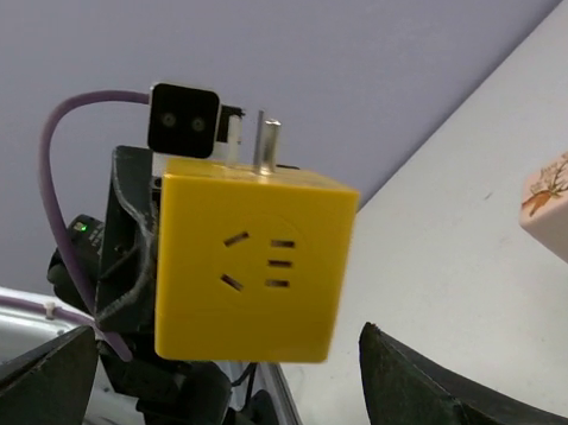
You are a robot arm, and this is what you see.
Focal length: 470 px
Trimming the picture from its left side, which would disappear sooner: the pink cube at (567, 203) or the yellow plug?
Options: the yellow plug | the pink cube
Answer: the yellow plug
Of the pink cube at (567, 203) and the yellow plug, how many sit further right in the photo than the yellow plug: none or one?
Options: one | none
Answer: one
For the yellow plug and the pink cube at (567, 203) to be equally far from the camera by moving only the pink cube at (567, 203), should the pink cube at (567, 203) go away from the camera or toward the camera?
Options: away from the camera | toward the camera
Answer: toward the camera
